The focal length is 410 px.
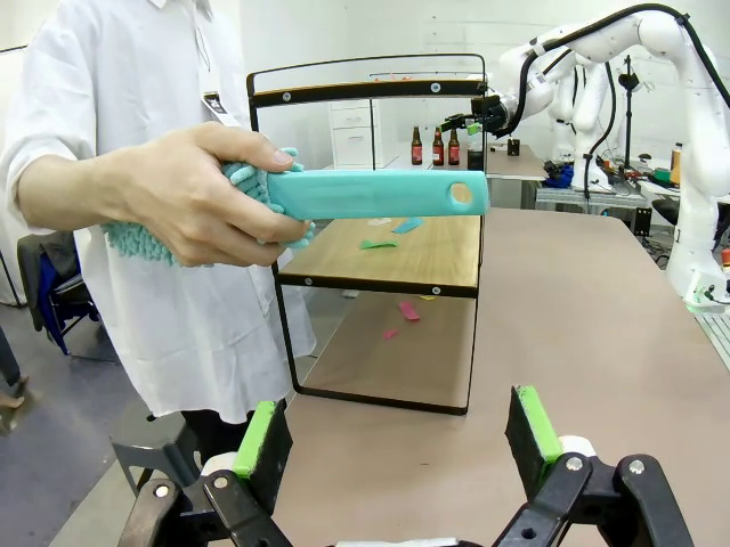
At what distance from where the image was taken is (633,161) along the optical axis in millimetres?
2456

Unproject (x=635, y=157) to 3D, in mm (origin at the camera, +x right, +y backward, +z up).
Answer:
(2285, -2955, 1059)

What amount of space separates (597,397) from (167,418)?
1104mm

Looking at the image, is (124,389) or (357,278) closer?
(357,278)

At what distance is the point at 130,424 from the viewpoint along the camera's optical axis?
40.60 inches

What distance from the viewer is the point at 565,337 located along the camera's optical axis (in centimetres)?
54.8

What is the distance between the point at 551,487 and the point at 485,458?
13.10 inches

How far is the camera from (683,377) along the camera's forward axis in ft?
1.42

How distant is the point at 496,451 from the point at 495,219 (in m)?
0.75

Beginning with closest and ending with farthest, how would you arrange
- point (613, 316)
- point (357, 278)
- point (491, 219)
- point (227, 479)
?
1. point (227, 479)
2. point (357, 278)
3. point (613, 316)
4. point (491, 219)

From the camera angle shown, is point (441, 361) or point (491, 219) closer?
point (441, 361)

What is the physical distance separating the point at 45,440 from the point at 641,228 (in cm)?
312.0

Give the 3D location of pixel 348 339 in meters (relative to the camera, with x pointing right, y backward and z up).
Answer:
(-0.032, -0.593, -0.084)

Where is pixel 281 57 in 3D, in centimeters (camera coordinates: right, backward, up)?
(-58.9, -241.4, 146.9)

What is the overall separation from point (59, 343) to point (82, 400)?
41.5cm

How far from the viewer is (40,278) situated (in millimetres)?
1622

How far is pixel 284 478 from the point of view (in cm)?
37.4

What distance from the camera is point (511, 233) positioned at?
0.93m

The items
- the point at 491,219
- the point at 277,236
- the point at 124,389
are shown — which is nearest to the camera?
the point at 277,236

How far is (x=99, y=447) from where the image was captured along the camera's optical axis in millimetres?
1342

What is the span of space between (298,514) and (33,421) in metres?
1.94

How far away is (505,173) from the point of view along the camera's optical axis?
6.755 ft

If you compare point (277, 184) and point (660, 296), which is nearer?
point (277, 184)
